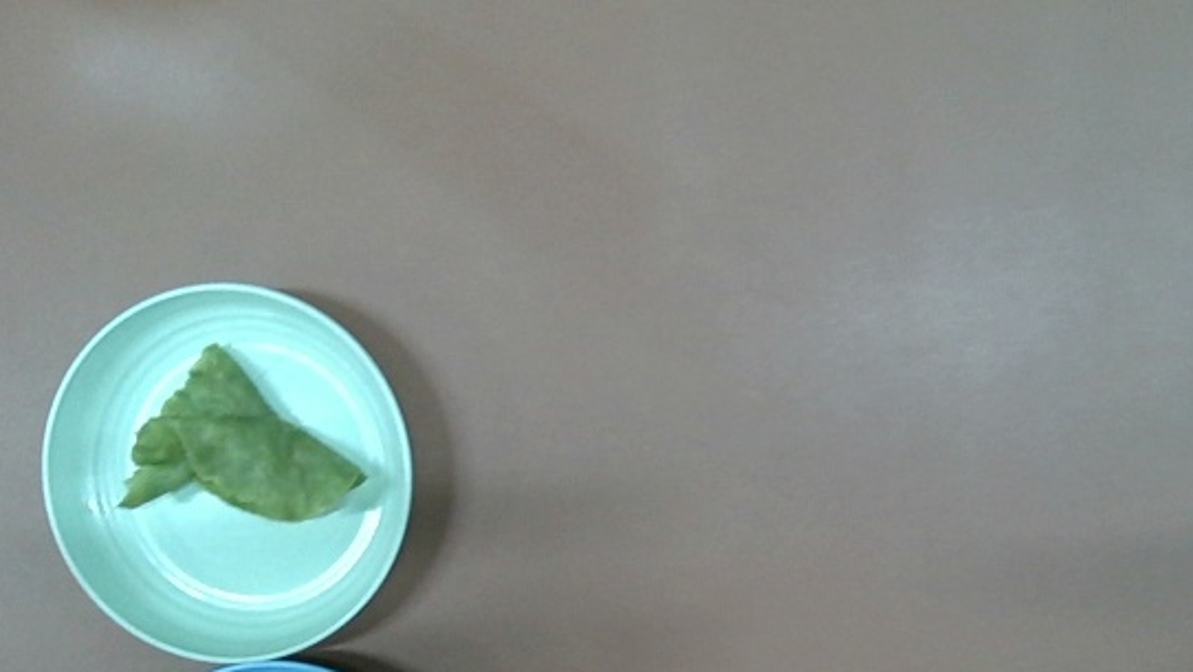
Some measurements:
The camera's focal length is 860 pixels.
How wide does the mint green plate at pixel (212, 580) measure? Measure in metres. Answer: Approximately 0.195 m
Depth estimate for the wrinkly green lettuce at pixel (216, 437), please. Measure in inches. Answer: Approximately 16.7 in
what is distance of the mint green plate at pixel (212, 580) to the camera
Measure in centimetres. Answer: Approximately 46.4 cm
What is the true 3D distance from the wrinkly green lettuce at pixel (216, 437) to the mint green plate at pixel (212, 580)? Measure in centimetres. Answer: Approximately 9.0 cm
